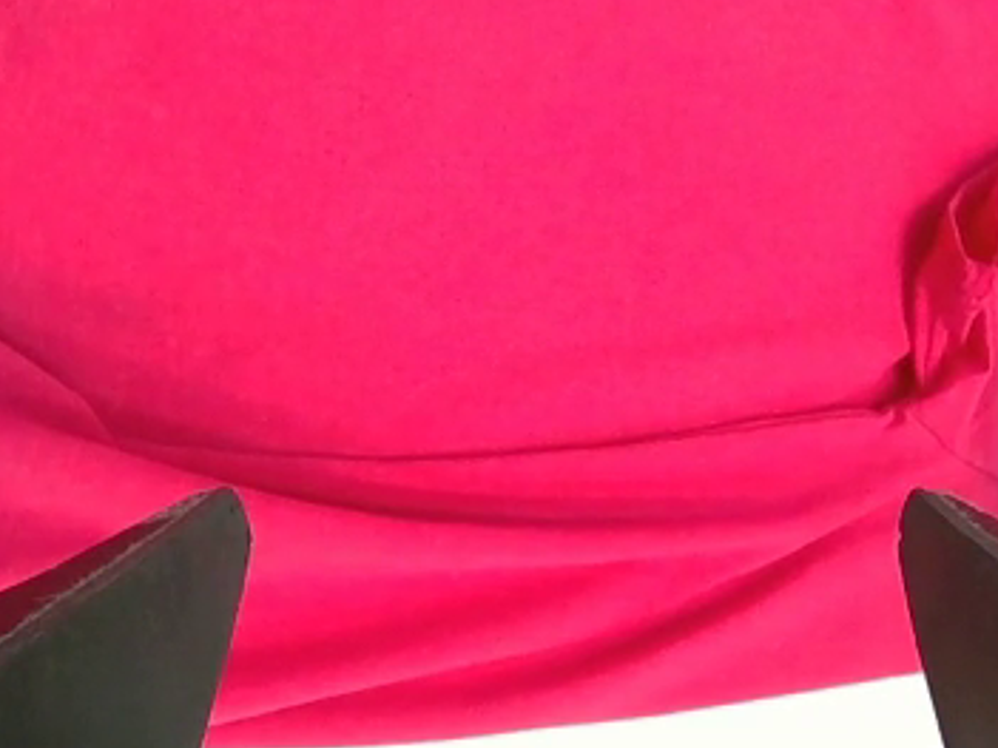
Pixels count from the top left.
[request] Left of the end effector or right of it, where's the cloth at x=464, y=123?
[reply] left
